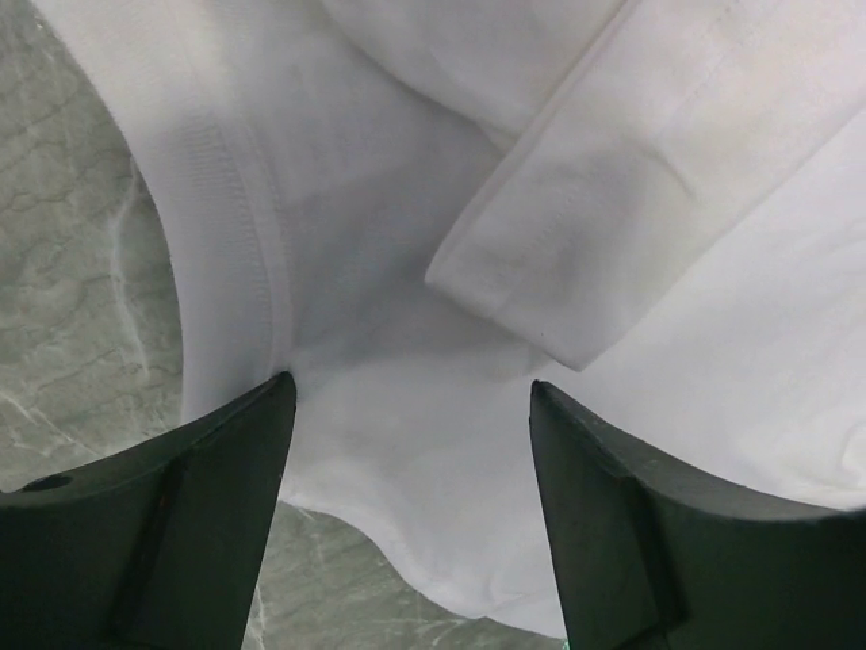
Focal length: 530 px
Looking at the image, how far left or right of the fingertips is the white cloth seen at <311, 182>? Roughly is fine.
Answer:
Just about 2 centimeters to the left.
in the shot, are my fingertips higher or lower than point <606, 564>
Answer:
In the shot, the fingertips appear higher than point <606, 564>.
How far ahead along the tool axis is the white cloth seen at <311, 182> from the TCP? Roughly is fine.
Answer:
I'd say 2 centimeters.
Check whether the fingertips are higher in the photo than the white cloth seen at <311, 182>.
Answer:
No.
